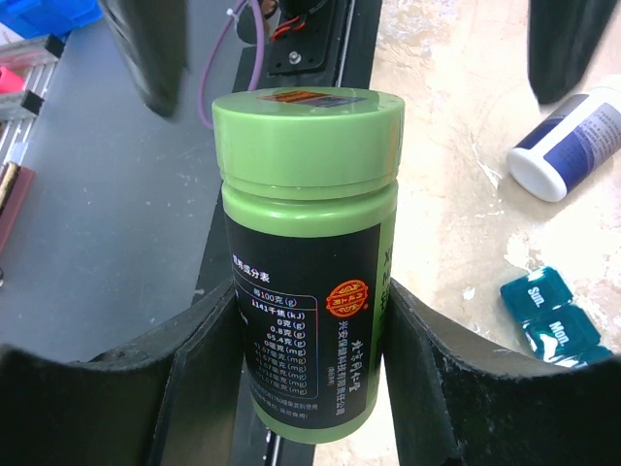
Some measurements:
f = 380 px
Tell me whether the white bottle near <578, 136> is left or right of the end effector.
right

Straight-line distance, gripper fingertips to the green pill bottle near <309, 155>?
7.7 cm

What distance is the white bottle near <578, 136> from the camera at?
25.3 cm

